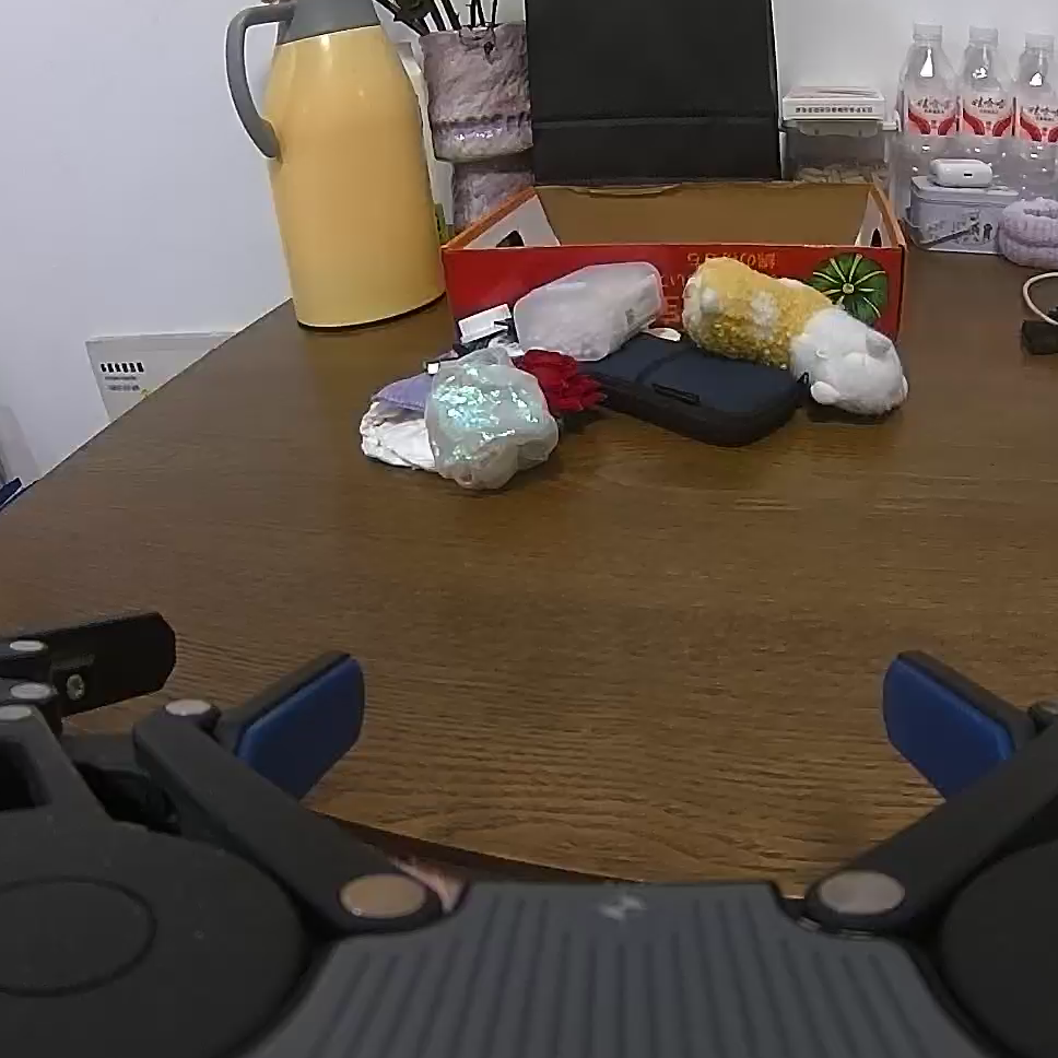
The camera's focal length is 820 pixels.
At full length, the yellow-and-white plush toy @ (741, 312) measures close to 13.6 cm.
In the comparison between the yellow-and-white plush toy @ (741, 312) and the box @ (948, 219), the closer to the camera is the yellow-and-white plush toy.
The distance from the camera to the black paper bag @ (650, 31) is 71.8 cm.
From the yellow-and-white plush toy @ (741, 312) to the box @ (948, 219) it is 39.8 cm.
